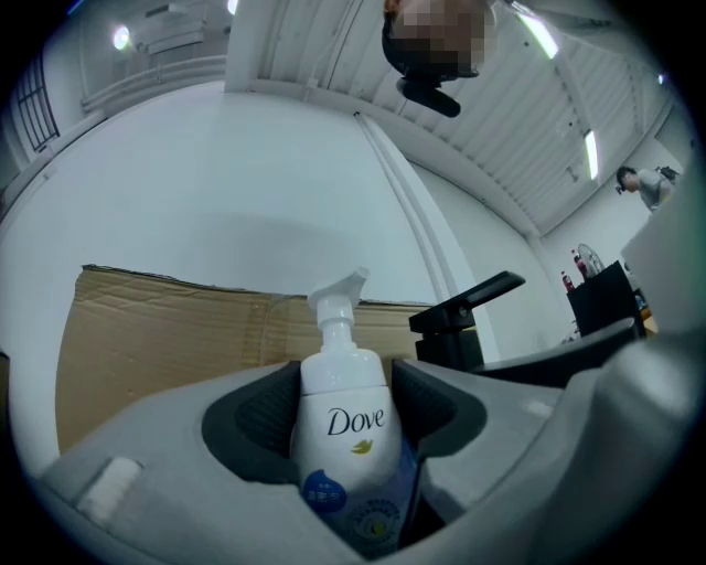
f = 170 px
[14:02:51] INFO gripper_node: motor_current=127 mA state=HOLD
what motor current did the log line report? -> The log reported a motor current of 127 mA.
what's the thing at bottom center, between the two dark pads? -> White Dove pump bottle
How far away from the viewer does the Dove pump bottle at <342, 409> sit? Use centimeters. -> 6.3 cm
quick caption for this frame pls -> A gripper's dark jaws hold a white Dove pump bottle in a white-walled room, with cardboard behind it.
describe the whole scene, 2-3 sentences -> Fisheye view of a gripper with dark pads around a white Dove pump bottle, with a sheet of cardboard and a white wall behind it. A person with a pixelated face leans in at the top, and another person is at the far right. The room has a white ribbed ceiling with bright strip lights.
